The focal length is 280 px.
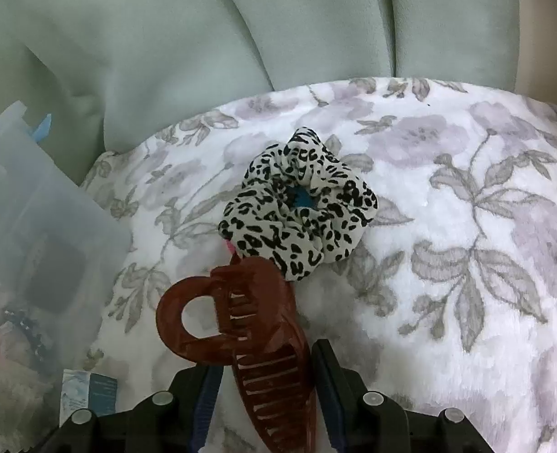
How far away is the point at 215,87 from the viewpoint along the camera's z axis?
0.863 ft

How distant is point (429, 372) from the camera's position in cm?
9.7

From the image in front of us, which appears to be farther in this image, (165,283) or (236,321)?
(165,283)

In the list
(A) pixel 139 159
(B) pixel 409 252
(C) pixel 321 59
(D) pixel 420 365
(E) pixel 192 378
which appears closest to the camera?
(E) pixel 192 378

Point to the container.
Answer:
[5, 252]

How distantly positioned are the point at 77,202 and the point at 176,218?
0.09 m

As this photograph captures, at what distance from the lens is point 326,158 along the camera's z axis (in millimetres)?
157

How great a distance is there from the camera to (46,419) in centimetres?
12.5

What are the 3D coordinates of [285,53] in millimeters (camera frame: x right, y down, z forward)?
(8, -150, 208)

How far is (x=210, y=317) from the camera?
0.507 ft

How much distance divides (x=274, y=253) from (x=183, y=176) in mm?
169

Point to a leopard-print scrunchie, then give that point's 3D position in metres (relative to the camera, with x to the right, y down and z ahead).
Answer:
(300,211), at (0.011, -0.008, 0.139)

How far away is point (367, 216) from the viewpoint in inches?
5.53

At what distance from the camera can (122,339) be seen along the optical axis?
0.17 meters

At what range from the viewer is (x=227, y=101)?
0.28m

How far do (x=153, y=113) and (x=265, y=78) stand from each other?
0.15 m

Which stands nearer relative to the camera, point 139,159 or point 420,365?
point 420,365

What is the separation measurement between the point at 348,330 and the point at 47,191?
0.705ft

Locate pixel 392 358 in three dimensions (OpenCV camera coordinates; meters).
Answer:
(0.052, 0.057, 0.107)

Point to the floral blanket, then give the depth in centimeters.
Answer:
[464, 225], 12.9 centimeters
